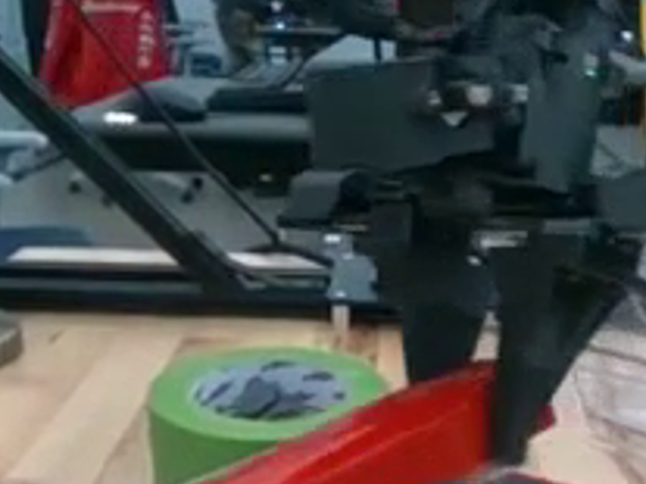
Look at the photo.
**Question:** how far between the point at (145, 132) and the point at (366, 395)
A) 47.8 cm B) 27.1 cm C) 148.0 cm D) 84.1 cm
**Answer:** D

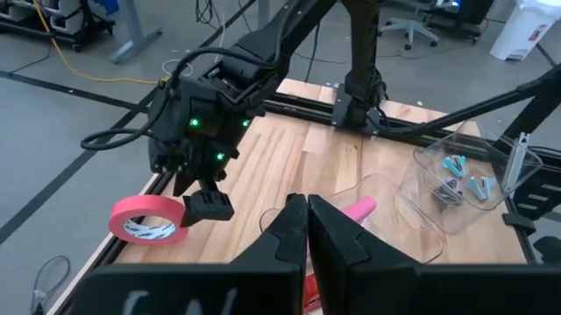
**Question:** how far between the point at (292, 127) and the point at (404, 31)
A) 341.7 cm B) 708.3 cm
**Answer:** A

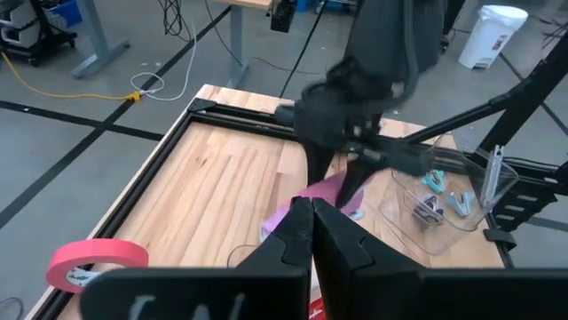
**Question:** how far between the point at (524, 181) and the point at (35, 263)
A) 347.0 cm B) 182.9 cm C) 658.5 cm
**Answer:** B

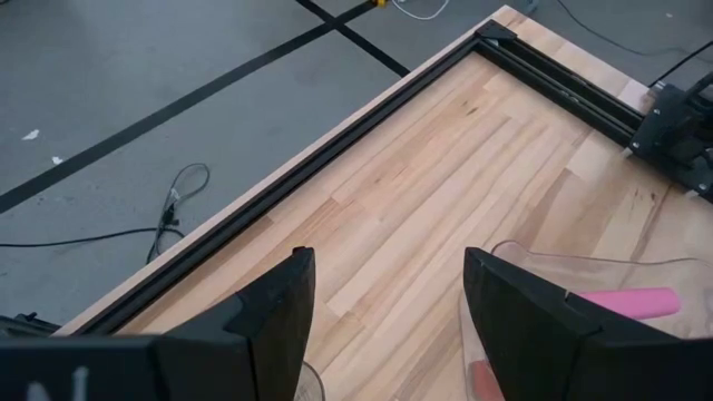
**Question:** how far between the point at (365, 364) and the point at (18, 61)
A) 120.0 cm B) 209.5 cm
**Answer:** B

